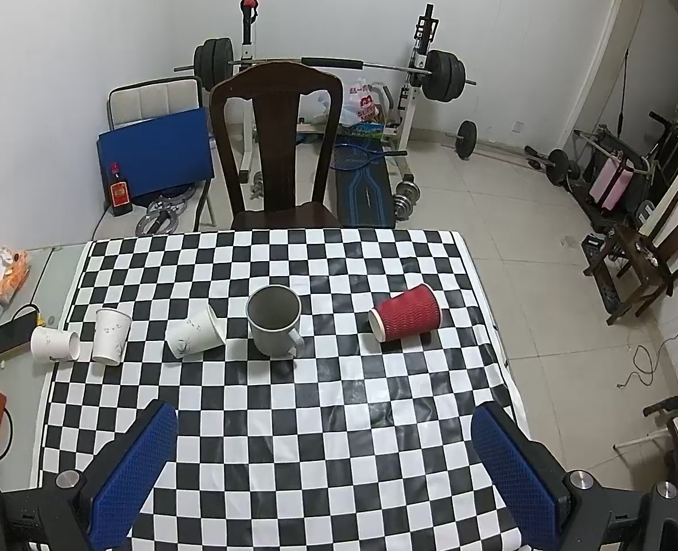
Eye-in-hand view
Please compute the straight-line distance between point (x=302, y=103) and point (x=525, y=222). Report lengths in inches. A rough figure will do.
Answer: 66 in
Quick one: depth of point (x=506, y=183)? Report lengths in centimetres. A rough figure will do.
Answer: 241 cm
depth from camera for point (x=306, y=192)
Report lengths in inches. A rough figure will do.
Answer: 77 in
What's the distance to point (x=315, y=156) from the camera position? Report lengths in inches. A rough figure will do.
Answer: 89 in
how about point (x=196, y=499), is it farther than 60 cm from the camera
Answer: nope
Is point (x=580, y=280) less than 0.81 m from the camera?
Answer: nope
